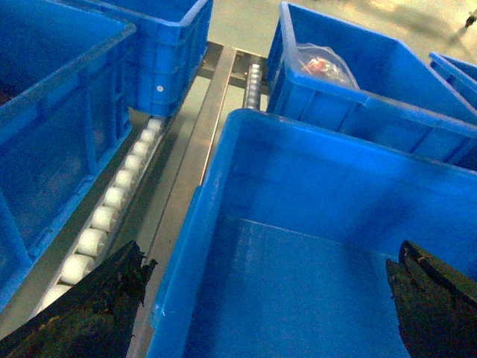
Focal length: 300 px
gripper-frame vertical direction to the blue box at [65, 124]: down
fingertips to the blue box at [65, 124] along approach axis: 21.6cm
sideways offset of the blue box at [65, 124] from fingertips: 18.8cm left
